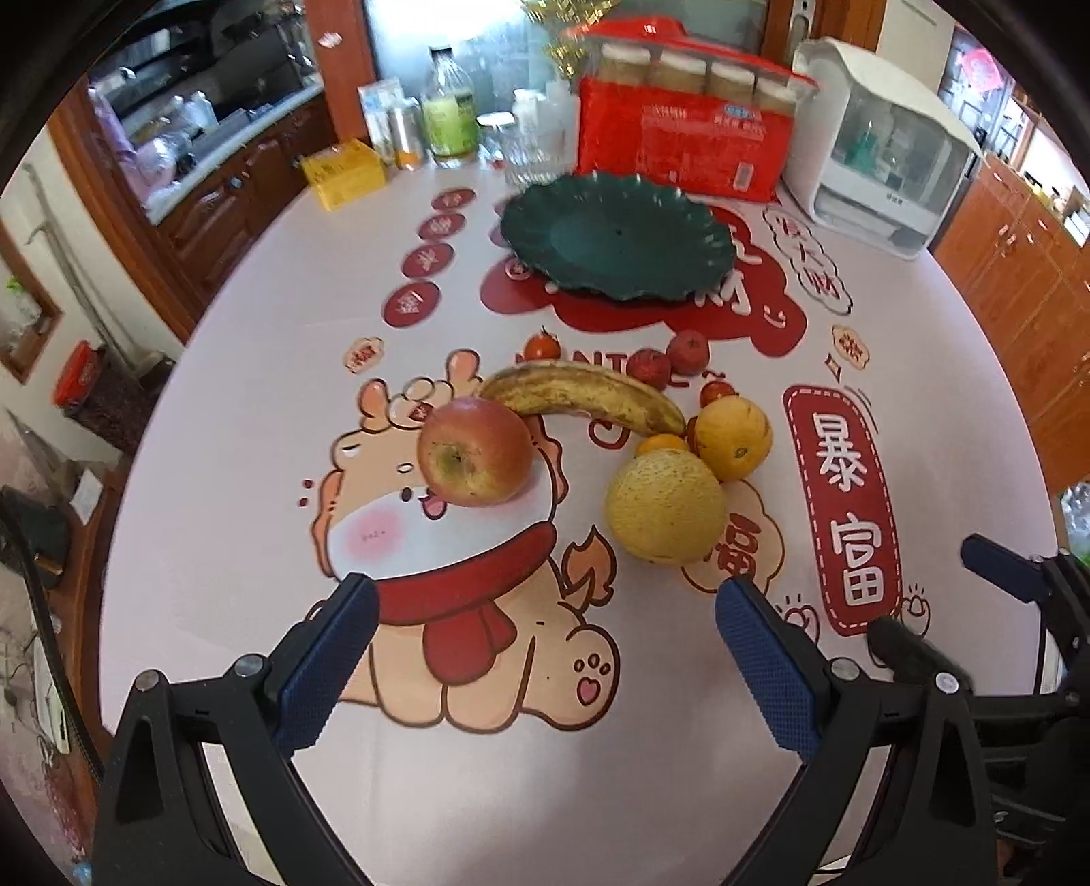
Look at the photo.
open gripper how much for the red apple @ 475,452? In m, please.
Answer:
0.068m
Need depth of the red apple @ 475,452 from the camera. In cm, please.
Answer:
22.3cm
